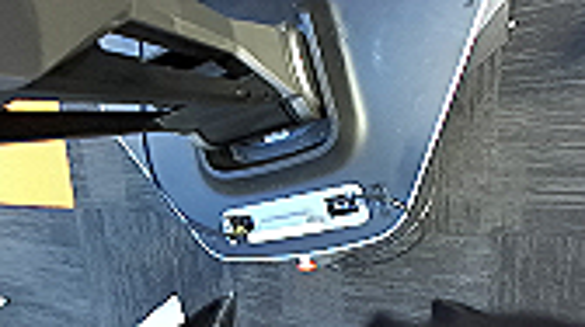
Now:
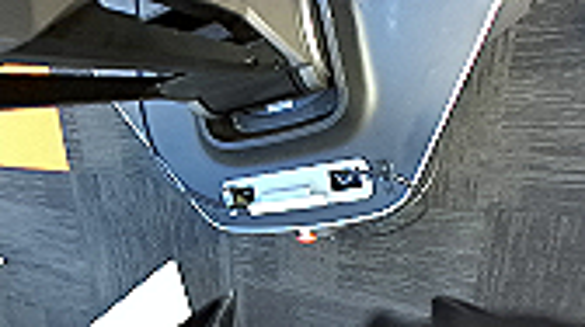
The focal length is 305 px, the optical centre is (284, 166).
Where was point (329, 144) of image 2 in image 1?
[323, 171]
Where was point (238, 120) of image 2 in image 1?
[238, 151]
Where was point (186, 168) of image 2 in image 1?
[186, 199]
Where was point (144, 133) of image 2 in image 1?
[147, 167]
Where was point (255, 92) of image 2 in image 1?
[251, 123]
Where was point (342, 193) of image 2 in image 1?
[339, 218]
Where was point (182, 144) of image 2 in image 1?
[183, 176]
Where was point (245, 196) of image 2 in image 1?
[244, 225]
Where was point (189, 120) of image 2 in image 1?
[190, 151]
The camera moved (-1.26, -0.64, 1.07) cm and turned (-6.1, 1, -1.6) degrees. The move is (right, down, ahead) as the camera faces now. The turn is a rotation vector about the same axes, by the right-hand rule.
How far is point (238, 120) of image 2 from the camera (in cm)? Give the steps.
In image 1: (238, 151)
Lens distortion: small
Corrected for the turn = (238, 151) rotated by (6.1, -1, 1.6) degrees = (233, 117)
Shift in x = 233 - 238 = -5 px, too small to triangulate
Depth by eye: about 49.5 cm
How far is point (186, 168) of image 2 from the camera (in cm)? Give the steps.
In image 1: (186, 199)
Lens distortion: small
Corrected for the turn = (186, 199) rotated by (6.1, -1, 1.6) degrees = (180, 164)
Shift in x = 180 - 186 = -6 px, too small to triangulate
Depth by eye: about 50.5 cm
